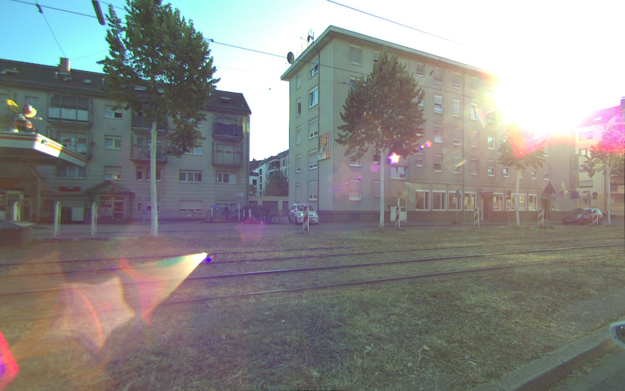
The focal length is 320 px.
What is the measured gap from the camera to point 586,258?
891cm

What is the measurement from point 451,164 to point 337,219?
14.2m

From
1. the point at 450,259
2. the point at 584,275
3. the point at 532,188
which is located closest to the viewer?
the point at 584,275

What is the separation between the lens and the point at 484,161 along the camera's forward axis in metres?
33.5

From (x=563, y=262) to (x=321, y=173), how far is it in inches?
786

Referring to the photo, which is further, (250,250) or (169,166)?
(169,166)

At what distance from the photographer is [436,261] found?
7994 mm

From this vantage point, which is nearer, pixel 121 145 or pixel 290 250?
pixel 290 250

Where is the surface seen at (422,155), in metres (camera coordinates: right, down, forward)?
(9.95, -3.78, 29.67)

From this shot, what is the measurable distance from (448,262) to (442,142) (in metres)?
25.6

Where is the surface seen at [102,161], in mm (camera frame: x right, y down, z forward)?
(-20879, -3470, 31439)

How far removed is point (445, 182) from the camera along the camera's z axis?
30.9 metres

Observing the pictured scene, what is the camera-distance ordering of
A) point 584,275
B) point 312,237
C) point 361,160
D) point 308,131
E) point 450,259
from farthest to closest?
1. point 308,131
2. point 361,160
3. point 312,237
4. point 450,259
5. point 584,275

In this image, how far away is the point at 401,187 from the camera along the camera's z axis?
93.8ft

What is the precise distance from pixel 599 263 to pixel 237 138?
3400 centimetres

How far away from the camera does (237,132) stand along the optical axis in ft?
117

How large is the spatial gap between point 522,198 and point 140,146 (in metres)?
42.2

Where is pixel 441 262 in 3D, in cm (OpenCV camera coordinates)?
(313, 153, 793)

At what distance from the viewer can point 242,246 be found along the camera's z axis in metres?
9.91

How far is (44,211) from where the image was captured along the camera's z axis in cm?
2964

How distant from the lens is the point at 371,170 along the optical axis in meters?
27.0

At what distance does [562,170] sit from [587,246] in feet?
119

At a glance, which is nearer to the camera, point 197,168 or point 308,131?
point 308,131
